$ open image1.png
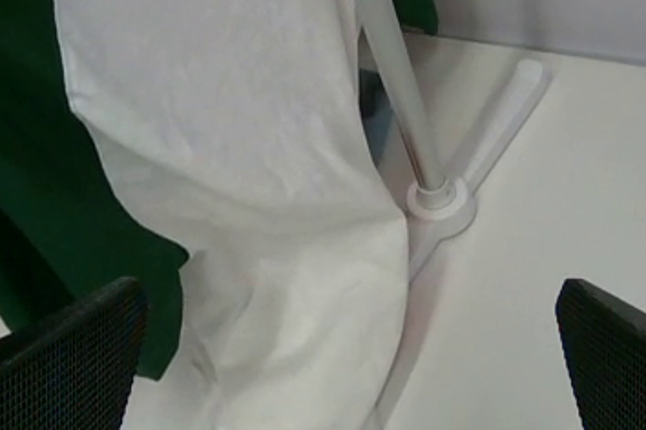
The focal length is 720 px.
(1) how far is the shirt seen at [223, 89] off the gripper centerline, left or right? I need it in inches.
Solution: 3 in to the left
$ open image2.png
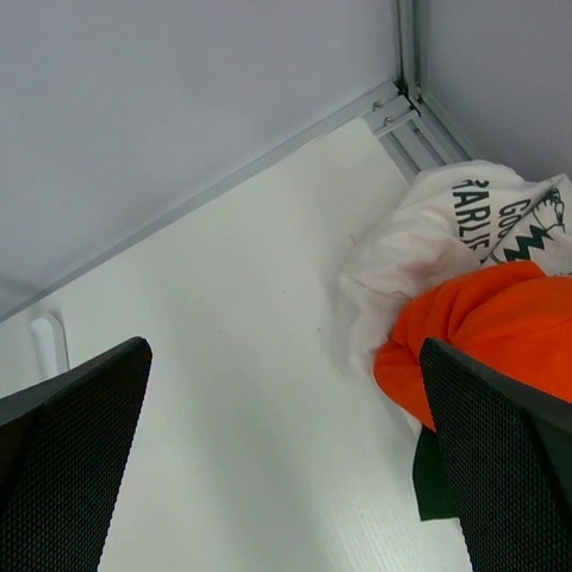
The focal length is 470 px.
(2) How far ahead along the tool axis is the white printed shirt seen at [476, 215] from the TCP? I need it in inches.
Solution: roughly 9 in
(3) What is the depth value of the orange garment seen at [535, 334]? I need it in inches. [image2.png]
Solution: roughly 12 in
